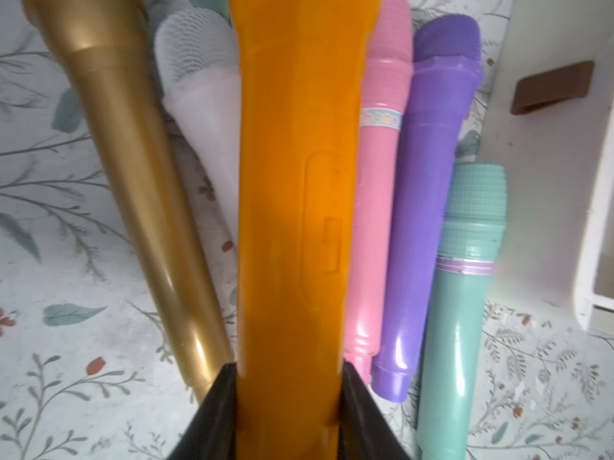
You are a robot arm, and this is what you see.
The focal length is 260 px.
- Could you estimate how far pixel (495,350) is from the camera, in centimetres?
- 24.5 cm
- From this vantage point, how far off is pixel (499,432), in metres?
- 0.251 m
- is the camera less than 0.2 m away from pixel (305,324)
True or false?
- true
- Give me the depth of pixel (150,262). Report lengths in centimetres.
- 12.4 cm
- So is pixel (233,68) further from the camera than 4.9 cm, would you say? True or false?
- true
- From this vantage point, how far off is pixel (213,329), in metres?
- 0.139 m
